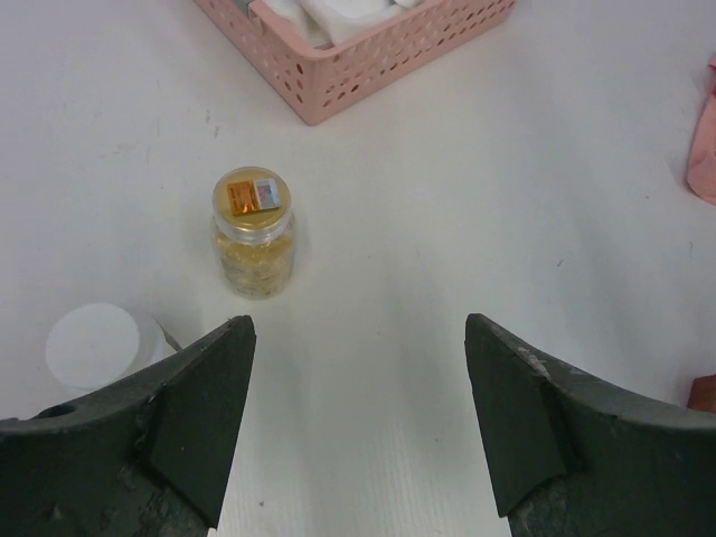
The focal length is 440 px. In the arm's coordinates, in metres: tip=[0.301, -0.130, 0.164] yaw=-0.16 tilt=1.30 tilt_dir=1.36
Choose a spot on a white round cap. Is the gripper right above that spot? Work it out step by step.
White round cap: at (93, 344)
Where the gripper would land: (319, 390)
Offset right in the picture: about -0.108 m
Offset up in the picture: about 0.005 m
Picture right, in the arm's axes = (cos(yaw), sin(yaw)) = (cos(-0.16), sin(-0.16)) = (0.987, -0.159)
Picture up, in the arm's axes = (-sin(yaw), cos(yaw)) = (0.159, 0.987)
Move = offset right * picture right + offset up * picture up = -0.108 * (0.987, -0.159) + 0.005 * (0.159, 0.987) = (-0.106, 0.022) m
Target = tip + move = (0.301, -0.130) + (-0.106, 0.022) = (0.195, -0.108) m
Distance to move = sqrt((-0.106)^2 + 0.022^2) = 0.108 m
Lined up (within 0.02 m)? 0.108 >= 0.02, so no
